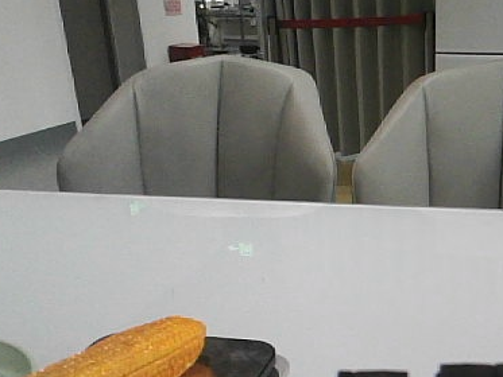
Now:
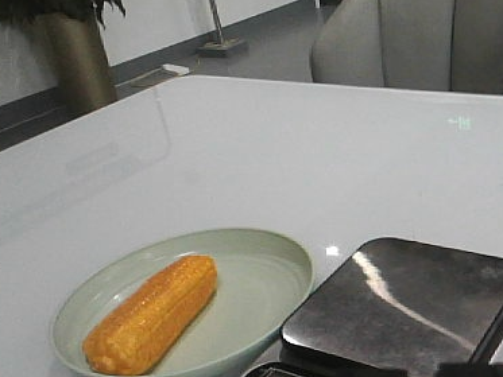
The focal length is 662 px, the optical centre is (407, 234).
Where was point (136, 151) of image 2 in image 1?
out of view
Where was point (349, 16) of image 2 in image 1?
[104, 128]
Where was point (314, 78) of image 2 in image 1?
[62, 189]
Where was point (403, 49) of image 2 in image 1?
[166, 161]
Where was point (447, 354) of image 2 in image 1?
out of view
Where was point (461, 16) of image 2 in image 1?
[226, 131]
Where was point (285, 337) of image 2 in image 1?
out of view
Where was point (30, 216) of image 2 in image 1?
out of view
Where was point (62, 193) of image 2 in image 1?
out of view
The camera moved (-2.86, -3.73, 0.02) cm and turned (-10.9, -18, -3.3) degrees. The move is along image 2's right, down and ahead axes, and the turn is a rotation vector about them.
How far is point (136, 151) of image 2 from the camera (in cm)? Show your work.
In image 1: out of view, so can't triangulate
Estimated depth ≈ 88.1 cm
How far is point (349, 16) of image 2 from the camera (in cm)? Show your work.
In image 1: (104, 128)
Lens distortion: small
With the camera's turn undone = (104, 128) rotated by (10.9, 18, 3.3) degrees = (332, -4)
Disparity in y = -4 − 16 = -20 px
Pixels from centre = -4 − 234 = -238 px
Depth = (focal length × move down − pixels from centre × move ahead) / disparity = (662 × (-3.73) − (-238) × 0.02) / (-20) = (-2469.26 − (-4.76)) / (-20) = -2464.5 / (-20) = 123.2 cm
